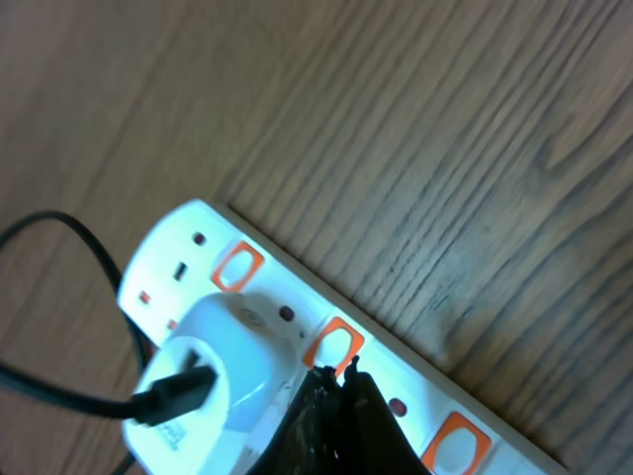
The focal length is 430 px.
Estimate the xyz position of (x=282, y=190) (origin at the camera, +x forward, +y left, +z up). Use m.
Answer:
(0.206, 0.016, 0.022)

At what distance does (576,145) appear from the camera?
0.15 m

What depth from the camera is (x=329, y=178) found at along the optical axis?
0.20 metres

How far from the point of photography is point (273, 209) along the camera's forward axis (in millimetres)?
208

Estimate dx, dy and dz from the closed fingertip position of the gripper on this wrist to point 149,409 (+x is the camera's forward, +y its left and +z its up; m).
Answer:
(0.031, 0.055, -0.015)

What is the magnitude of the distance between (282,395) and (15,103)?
0.29 meters

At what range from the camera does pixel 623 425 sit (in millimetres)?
137

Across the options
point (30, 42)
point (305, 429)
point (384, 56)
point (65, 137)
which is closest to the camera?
point (305, 429)

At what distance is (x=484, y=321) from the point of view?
0.16 metres

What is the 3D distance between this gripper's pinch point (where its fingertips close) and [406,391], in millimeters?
64

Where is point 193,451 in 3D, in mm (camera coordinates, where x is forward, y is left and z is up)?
(144, 40, -71)

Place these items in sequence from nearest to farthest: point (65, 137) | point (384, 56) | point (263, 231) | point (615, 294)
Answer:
point (615, 294)
point (384, 56)
point (263, 231)
point (65, 137)

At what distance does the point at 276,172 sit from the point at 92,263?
0.428 feet

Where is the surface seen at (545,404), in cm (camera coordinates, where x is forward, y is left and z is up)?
(14.9, -8.3, -6.1)

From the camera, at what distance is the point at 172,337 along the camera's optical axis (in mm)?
152

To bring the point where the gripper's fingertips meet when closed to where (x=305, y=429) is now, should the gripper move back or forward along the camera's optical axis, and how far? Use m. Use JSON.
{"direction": "back", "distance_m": 0.028}

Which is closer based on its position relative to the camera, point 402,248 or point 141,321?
point 402,248

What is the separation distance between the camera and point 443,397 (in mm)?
145

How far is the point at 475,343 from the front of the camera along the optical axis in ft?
0.53

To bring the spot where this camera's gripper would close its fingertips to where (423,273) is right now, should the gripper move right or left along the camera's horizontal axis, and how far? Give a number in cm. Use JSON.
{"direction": "right", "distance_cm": 3.7}

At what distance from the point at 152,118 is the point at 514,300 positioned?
8.35 inches

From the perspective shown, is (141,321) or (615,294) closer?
(615,294)

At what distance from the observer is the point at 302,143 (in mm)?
203

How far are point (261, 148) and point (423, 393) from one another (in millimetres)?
135

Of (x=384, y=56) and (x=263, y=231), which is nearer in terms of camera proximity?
(x=384, y=56)

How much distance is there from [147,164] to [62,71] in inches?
4.11

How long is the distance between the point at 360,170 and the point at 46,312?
0.710 feet
